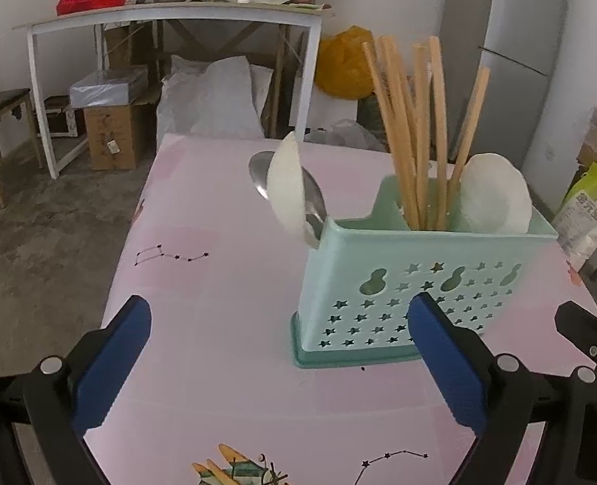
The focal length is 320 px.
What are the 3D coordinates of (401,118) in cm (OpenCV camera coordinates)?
(6.0, -7.0, 16.9)

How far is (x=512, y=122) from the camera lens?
1.582 m

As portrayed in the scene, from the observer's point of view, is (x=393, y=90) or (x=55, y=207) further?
(x=55, y=207)

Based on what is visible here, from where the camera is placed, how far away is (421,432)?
0.212 metres

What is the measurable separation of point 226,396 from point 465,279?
0.190m

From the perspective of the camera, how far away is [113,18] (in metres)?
0.725

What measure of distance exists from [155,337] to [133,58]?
182.6 cm

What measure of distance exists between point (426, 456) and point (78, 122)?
1.982 metres

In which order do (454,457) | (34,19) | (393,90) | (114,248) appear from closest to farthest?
1. (393,90)
2. (454,457)
3. (114,248)
4. (34,19)

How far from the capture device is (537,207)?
1.590m

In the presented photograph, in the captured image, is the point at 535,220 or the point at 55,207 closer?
the point at 535,220

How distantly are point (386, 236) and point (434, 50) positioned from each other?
0.401 ft

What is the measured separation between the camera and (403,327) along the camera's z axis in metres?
0.234

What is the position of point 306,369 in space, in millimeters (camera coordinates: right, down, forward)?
(7, 103, 248)

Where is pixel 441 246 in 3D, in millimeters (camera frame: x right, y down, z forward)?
(83, 4, 175)

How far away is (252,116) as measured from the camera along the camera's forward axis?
1.475 metres

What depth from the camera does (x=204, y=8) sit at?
727 millimetres

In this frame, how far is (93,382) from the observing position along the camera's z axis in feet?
0.216

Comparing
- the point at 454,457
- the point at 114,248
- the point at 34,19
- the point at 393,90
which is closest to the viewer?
the point at 393,90

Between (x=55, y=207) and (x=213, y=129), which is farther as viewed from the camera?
(x=213, y=129)

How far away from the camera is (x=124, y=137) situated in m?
1.179

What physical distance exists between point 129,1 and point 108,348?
5.120 feet

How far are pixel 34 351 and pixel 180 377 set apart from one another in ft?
2.367
